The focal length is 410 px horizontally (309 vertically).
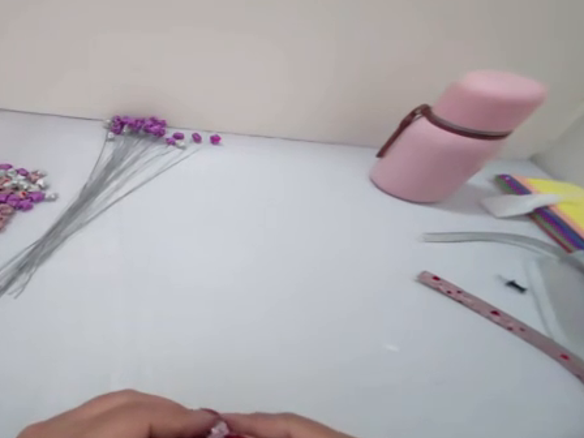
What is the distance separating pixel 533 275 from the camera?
0.464 metres

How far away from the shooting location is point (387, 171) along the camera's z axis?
499 millimetres

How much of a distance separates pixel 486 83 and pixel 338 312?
0.291 metres

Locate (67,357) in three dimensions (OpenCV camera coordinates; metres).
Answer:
(-0.140, 0.123, 0.247)

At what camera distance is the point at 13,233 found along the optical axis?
0.950ft

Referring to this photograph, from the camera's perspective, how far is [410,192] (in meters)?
0.498

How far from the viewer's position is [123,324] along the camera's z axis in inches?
10.93

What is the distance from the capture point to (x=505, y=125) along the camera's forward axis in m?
0.435

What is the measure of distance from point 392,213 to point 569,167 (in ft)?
0.974

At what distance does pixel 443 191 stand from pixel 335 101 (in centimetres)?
23.1

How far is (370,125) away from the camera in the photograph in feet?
2.016

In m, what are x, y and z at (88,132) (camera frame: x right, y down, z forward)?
(-0.227, -0.131, 0.421)

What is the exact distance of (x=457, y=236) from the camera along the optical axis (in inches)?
18.74

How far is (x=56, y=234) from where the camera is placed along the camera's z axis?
0.304 metres

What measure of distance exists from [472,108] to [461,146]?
0.149 ft

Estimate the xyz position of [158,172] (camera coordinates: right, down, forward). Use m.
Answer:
(-0.134, -0.062, 0.414)
